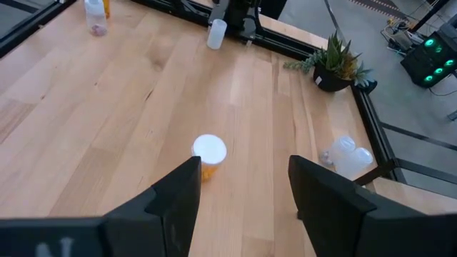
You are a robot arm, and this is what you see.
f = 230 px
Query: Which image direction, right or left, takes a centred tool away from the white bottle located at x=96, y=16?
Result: right
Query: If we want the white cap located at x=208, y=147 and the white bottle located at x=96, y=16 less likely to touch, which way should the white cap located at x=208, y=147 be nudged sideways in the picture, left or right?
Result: right
